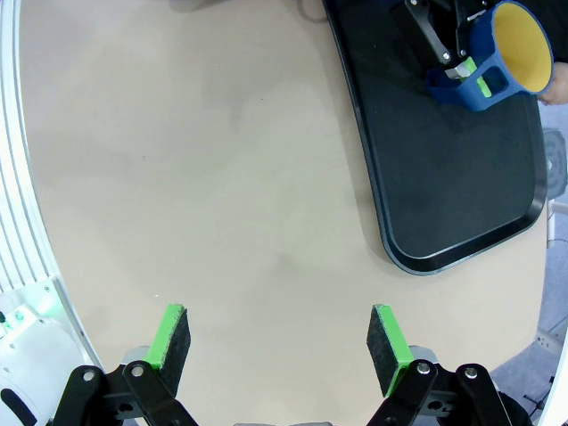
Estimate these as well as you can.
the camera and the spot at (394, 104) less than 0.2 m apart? No.
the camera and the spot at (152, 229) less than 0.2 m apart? No.
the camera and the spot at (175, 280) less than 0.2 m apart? No.
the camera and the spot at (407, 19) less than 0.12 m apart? No.
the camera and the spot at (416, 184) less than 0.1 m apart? No.
